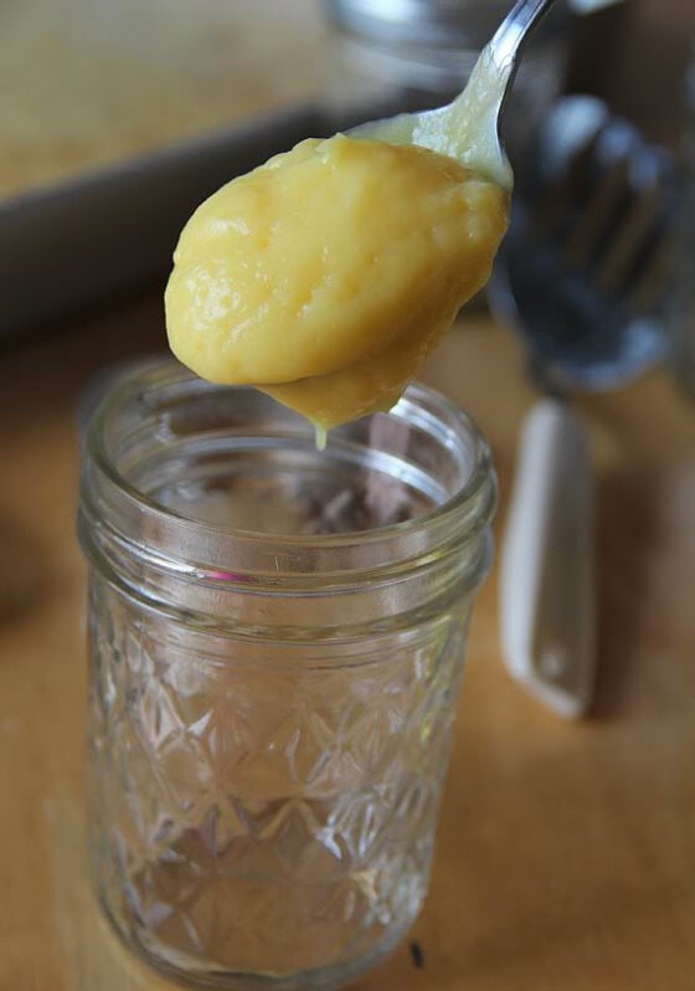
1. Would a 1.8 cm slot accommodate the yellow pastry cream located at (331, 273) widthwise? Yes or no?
no
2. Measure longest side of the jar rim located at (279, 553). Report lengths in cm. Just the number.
6.7
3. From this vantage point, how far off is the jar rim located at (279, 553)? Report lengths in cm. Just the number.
32.2
